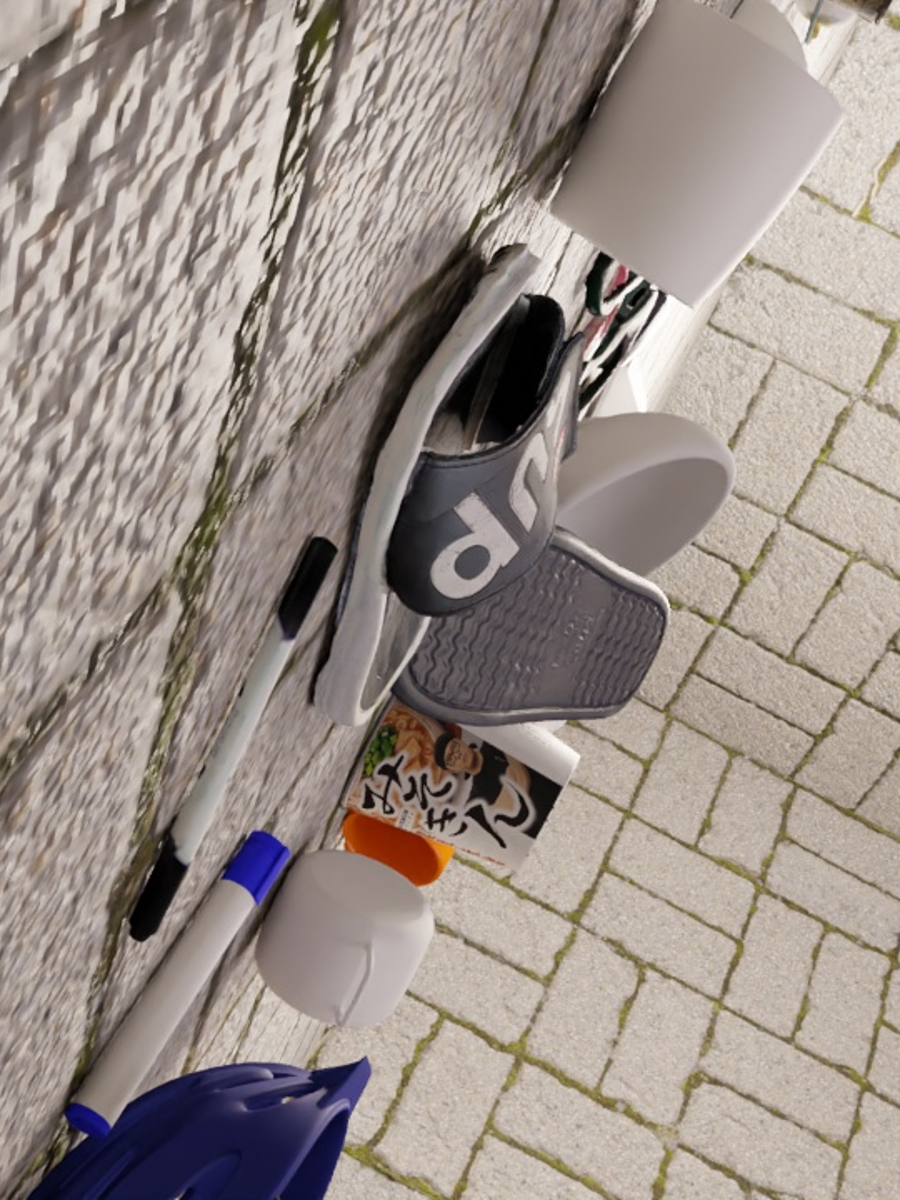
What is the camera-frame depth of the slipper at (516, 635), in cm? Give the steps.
Opposite edges: (566, 531), (451, 722)
True size across the view ≈ 12.1 cm
Size in pixels = √((566 − 451)² + (722 − 531)²) = 223 px
Focal length ≈ 1530 px
Distance from the camera = focal length × true size ÷ size in pixels = 1530 × 12.1 ÷ 223 = 83.0 cm
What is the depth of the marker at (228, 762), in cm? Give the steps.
Opposite edges: (327, 539), (133, 940)
True size across the view ≈ 14.5 cm
Size in pixels = √((327 − 133)² + (940 − 539)²) = 445 px
Distance from the camera = focal length × true size ÷ size in pixels = 1530 × 14.5 ÷ 445 = 49.9 cm
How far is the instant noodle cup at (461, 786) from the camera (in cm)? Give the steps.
Opposite edges: (371, 742), (552, 809)
True size across the view ≈ 12.6 cm
Size in pixels = √((552 − 371)² + (809 − 742)²) = 193 px
Distance from the camera = focal length × true size ÷ size in pixels = 1530 × 12.6 ÷ 193 = 99.9 cm
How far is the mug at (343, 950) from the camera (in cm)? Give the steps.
Opposite edges: (382, 864), (306, 1015)
True size across the view ≈ 9.9 cm
Size in pixels = √((382 − 306)² + (1015 − 864)²) = 169 px
Distance from the camera = focal length × true size ÷ size in pixels = 1530 × 9.9 ÷ 169 = 89.6 cm
